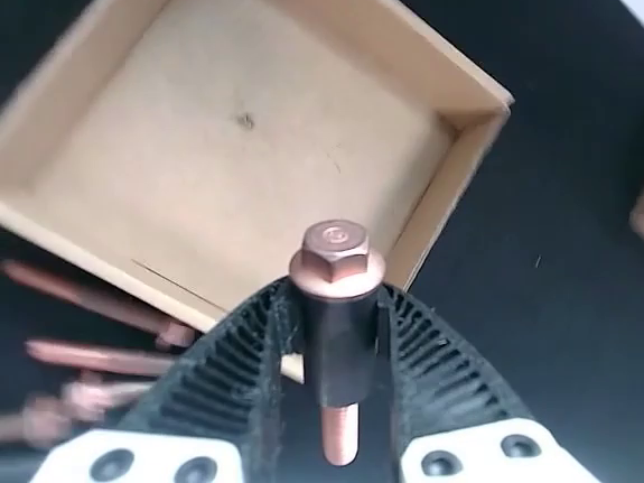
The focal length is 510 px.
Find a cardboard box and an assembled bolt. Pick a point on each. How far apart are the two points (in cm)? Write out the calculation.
Cardboard box: pixel (225, 169), depth ≈ 23.7 cm
Assembled bolt: pixel (337, 258), depth ≈ 11.7 cm
Gap in the image plane ≈ 6.3 cm
Depth gap = 23.7 - 11.7 = 12.0 cm
Straight-line distance = sqrt(gap in the image plane^2 + depth gap^2) = sqrt(6.3^2 + 12.0^2) = 13.6 cm
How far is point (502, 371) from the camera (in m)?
0.278
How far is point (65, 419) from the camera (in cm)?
21.0
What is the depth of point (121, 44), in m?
0.219
